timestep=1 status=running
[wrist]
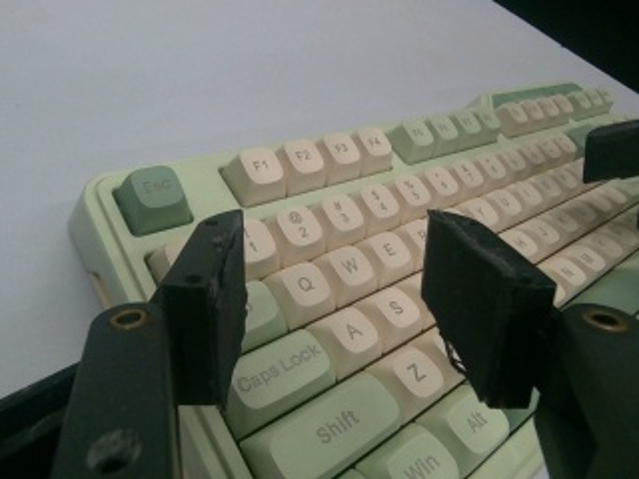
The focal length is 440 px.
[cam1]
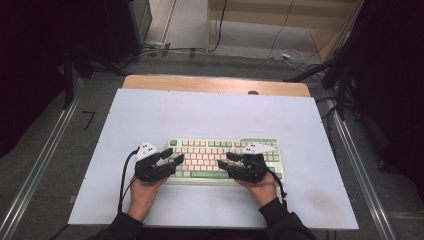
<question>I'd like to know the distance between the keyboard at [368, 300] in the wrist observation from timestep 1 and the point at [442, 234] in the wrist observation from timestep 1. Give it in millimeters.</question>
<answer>48 mm</answer>
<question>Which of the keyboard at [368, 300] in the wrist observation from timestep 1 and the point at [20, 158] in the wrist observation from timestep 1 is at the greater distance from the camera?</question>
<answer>the point at [20, 158] in the wrist observation from timestep 1</answer>
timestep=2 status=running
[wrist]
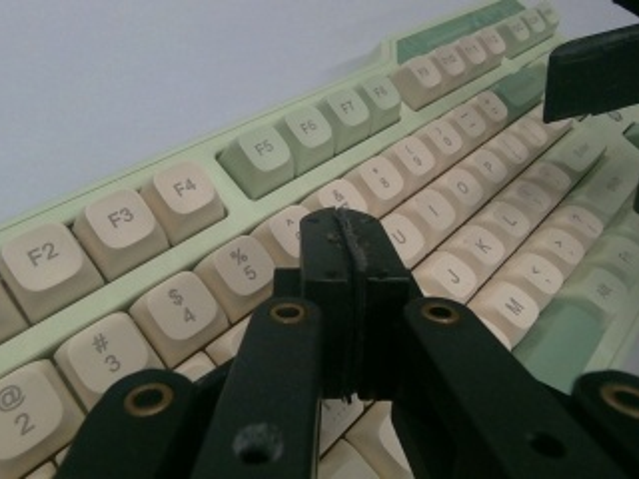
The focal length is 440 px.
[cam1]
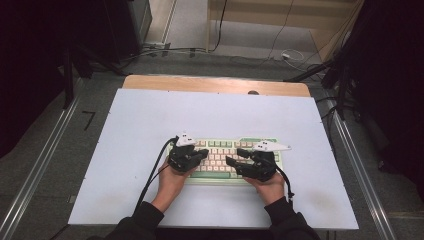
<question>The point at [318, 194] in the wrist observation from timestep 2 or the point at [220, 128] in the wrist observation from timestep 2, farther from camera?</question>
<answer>the point at [220, 128] in the wrist observation from timestep 2</answer>
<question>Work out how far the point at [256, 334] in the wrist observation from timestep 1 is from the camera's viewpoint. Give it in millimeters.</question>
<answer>116 mm</answer>
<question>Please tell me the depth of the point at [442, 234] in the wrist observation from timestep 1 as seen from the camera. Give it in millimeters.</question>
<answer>95 mm</answer>
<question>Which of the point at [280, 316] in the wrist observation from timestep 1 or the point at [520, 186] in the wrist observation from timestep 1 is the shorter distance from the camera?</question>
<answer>the point at [280, 316] in the wrist observation from timestep 1</answer>
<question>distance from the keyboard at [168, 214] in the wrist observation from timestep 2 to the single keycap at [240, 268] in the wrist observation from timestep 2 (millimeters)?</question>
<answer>23 mm</answer>
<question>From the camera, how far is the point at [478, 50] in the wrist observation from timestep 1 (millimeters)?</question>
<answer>424 mm</answer>
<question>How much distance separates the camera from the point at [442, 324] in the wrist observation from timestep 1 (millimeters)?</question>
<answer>94 mm</answer>
